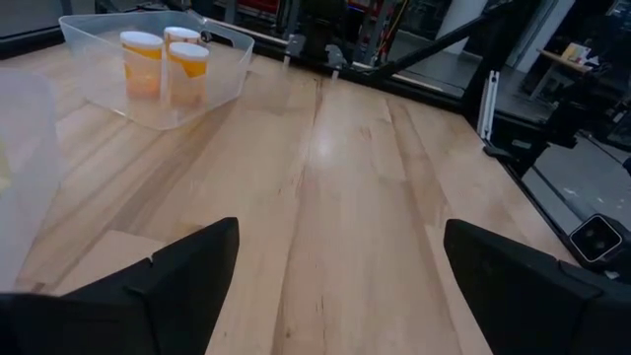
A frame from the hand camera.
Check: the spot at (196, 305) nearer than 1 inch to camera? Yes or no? no
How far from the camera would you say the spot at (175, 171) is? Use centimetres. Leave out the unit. 31.1
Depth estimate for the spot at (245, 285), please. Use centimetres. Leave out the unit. 23.4
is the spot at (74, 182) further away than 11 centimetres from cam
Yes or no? yes
